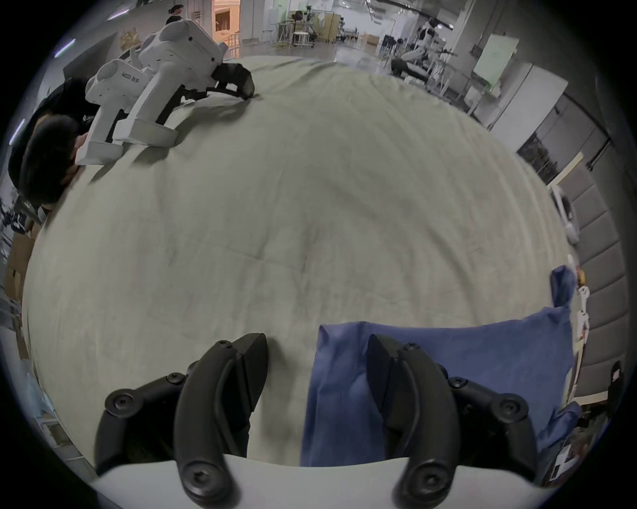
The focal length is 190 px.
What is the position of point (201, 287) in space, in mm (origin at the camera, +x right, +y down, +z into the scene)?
(-83, 23, 116)

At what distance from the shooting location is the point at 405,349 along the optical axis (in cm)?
8.3

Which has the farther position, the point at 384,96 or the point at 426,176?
the point at 384,96

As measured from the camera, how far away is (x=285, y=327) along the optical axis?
11.3 cm

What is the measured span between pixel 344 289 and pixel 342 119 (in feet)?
0.759

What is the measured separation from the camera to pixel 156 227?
0.421 feet

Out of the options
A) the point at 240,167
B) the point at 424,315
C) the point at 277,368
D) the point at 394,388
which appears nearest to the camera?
the point at 394,388

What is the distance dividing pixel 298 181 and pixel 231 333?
13.5 centimetres

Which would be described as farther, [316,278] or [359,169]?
[359,169]

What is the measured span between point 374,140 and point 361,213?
0.128 metres

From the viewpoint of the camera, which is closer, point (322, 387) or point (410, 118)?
point (322, 387)

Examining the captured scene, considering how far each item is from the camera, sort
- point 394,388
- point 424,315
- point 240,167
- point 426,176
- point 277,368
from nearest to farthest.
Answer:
1. point 394,388
2. point 277,368
3. point 424,315
4. point 240,167
5. point 426,176

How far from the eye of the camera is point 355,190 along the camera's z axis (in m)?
0.164

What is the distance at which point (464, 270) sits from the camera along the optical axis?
147mm

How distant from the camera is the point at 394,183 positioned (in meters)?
0.175

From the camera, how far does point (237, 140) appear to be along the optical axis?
0.179 metres

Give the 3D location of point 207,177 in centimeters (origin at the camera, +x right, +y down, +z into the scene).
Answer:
(-10.9, -7.6, 15.4)

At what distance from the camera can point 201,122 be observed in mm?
194

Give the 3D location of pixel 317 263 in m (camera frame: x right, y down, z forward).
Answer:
(-0.001, 0.006, 0.132)

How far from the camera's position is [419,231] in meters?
0.155

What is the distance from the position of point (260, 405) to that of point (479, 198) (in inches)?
13.45

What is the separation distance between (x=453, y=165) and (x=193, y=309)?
358 mm

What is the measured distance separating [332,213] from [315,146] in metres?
0.093
